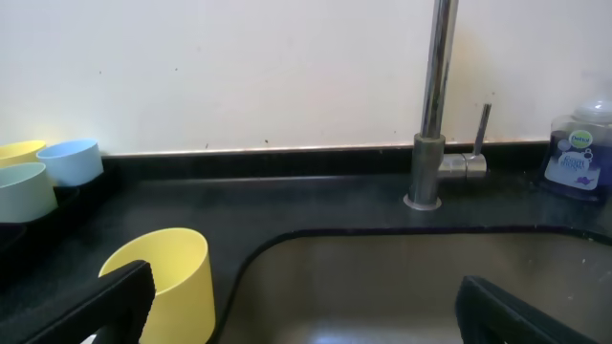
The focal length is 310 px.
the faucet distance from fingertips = 33.6 cm
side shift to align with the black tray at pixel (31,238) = left: 31.2 cm
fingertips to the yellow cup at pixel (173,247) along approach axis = 12.7 cm
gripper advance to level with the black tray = 19.5 cm
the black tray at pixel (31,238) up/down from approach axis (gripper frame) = down: 15.5 cm
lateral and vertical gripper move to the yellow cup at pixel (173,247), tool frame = left: 11.3 cm, down: 10.5 cm
